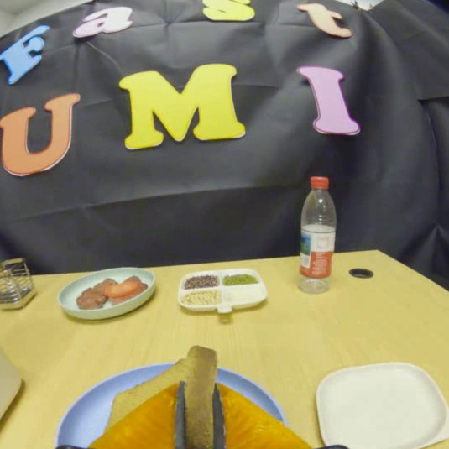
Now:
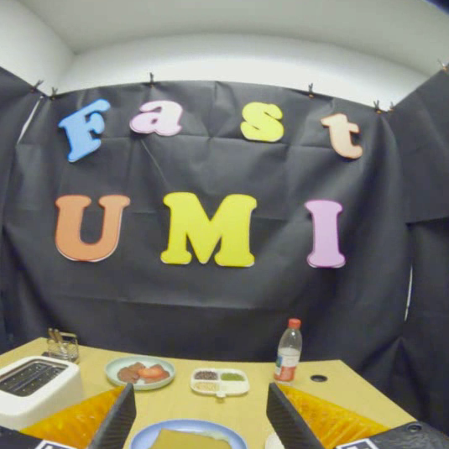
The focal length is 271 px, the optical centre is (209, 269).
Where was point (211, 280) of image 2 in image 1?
[194, 160]
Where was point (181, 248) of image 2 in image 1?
[149, 129]
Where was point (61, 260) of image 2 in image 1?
[10, 180]
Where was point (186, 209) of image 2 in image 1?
[149, 87]
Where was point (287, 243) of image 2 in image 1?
[284, 109]
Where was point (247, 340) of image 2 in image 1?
[254, 230]
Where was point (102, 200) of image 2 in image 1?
[48, 104]
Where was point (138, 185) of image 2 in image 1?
[89, 81]
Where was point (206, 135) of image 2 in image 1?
[162, 23]
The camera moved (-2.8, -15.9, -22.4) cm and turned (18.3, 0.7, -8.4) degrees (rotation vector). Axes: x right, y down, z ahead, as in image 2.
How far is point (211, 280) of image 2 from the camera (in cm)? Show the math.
In image 1: (194, 160)
Lens distortion: too large to triangulate
Estimated depth ≈ 101.6 cm
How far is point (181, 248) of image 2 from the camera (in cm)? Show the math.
In image 1: (149, 129)
Lens distortion: too large to triangulate
Estimated depth ≈ 101.6 cm
